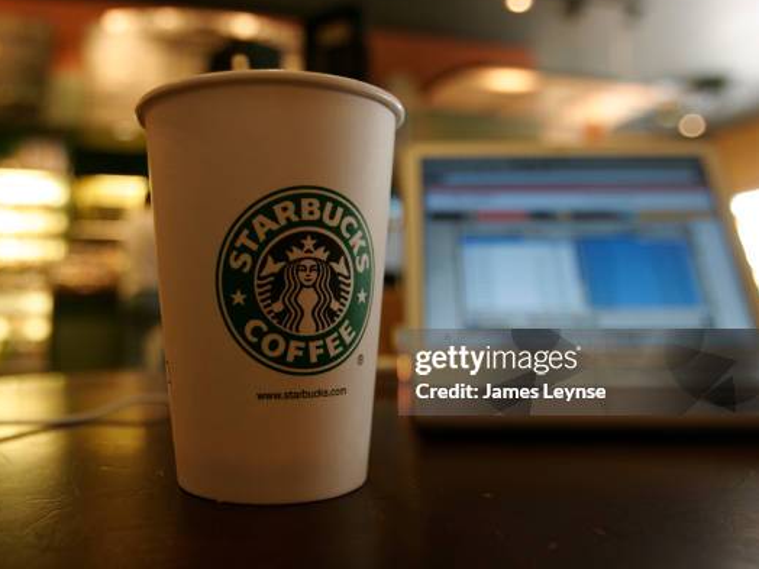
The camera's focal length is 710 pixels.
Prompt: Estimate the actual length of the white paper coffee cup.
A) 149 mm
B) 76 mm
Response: A

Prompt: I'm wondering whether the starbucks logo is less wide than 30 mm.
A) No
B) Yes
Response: A

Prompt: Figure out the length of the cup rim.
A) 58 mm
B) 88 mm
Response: B

